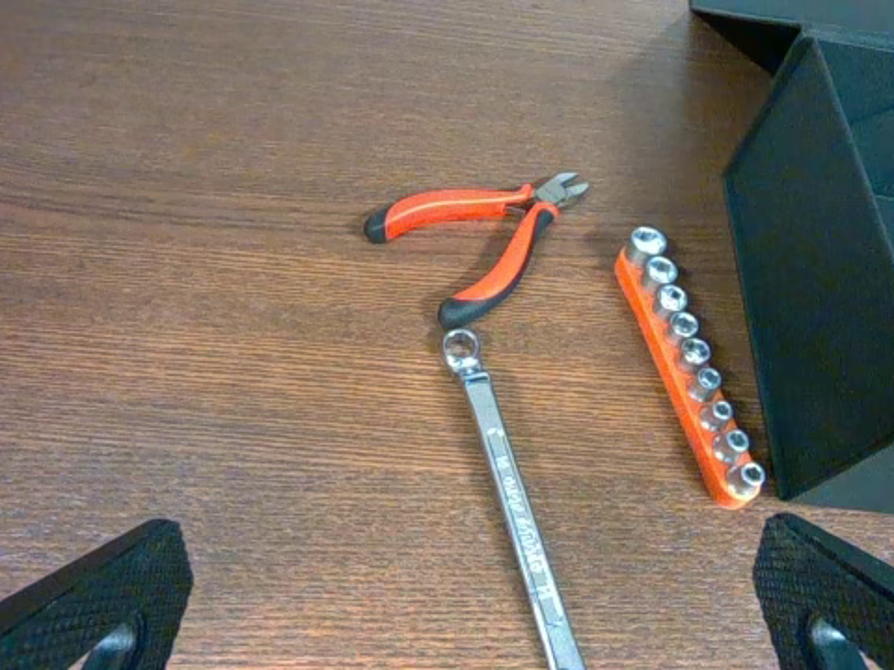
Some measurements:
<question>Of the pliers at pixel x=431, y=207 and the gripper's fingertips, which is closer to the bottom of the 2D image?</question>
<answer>The gripper's fingertips are nearer the bottom of the 2D image than the pliers at pixel x=431, y=207.</answer>
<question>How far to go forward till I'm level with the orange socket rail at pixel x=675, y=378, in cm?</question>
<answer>Looks like 13.9 cm.</answer>
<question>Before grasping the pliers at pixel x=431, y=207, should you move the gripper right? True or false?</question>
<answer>False.</answer>
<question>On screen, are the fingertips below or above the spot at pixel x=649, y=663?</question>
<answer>In the photo, the fingertips are above the spot at pixel x=649, y=663.</answer>
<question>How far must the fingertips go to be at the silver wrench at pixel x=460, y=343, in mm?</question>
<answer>Something like 156 mm.</answer>
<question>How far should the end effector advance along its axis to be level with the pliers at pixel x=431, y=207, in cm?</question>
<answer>Looks like 20.4 cm.</answer>
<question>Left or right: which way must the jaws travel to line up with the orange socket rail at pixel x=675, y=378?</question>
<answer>Right, no doubt.</answer>
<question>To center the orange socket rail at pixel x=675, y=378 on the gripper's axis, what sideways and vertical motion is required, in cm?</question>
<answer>You'd move 8.0 cm right and 4.9 cm down.</answer>
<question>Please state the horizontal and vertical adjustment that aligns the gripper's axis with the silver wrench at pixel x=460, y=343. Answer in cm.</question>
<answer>Move the gripper 0.6 cm left and 3.9 cm down.</answer>
